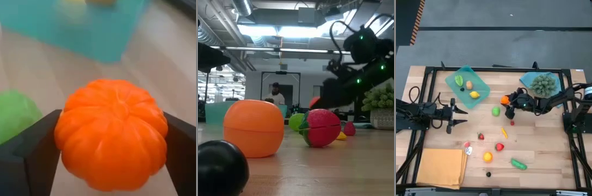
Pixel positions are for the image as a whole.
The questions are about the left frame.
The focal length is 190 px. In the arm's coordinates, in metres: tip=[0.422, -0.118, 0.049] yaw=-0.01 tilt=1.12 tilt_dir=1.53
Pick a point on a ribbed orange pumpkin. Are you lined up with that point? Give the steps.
Ribbed orange pumpkin: pixel (110, 133)
Going straight down, the gripper lands at: (110, 121)
Error right in the picture ≈ -0.005 m
Error up in the picture ≈ -0.023 m
Picture right, in the arm's axes = (cos(yaw), sin(yaw)) = (cos(-0.01), sin(-0.01)) = (1.000, -0.010)
Picture up, in the arm's axes = (-sin(yaw), cos(yaw)) = (0.010, 1.000)
Move = error right · picture right + error up · picture up = -0.005 · (1.000, -0.010) + (-0.023) · (0.010, 1.000) = (-0.005, -0.023) m
New position = tip + move = (0.422, -0.118) + (-0.005, -0.023) = (0.417, -0.141) m
Distance to move = √((-0.005)² + (-0.023)²) = 0.024 m
Lined up (within 0.02 m)? 0.024 ≥ 0.02, so no
